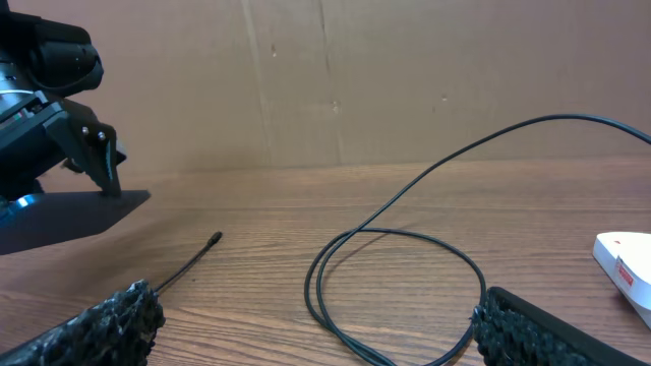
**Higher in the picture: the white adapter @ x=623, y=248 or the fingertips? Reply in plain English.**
The white adapter @ x=623, y=248 is higher in the picture.

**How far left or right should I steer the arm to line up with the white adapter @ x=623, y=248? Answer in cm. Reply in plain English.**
Best guess: 28.0 cm to the right.

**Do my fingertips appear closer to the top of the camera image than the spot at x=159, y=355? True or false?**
True.

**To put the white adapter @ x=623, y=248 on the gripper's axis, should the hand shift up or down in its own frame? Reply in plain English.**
It's down.

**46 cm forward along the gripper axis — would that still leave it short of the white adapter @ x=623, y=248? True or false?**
false

